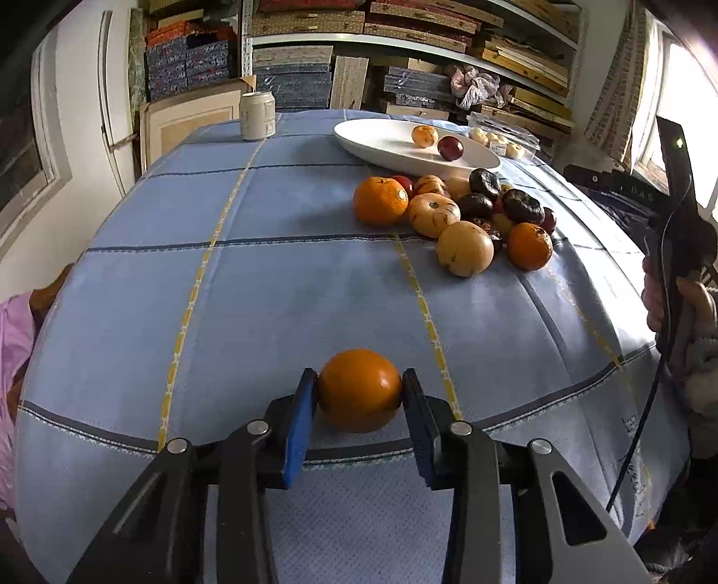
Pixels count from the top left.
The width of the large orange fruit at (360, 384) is 3.4 centimetres.
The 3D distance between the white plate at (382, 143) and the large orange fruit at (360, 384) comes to 41.9 centimetres.
